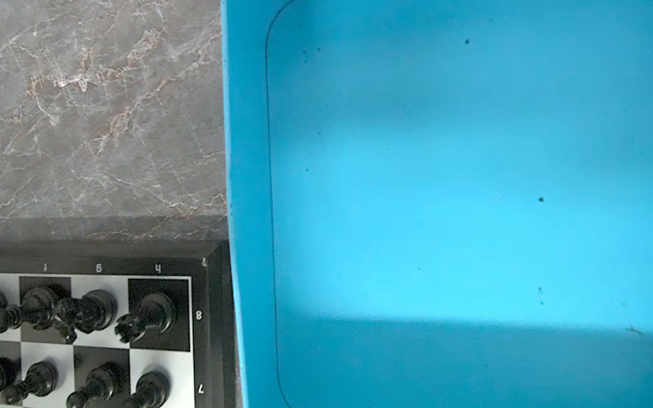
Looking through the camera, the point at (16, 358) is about 20.1 cm away.
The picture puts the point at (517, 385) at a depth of 18.3 cm.
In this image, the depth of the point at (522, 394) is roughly 18.3 cm.
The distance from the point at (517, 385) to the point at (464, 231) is 6.2 cm.
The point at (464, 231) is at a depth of 18.6 cm.
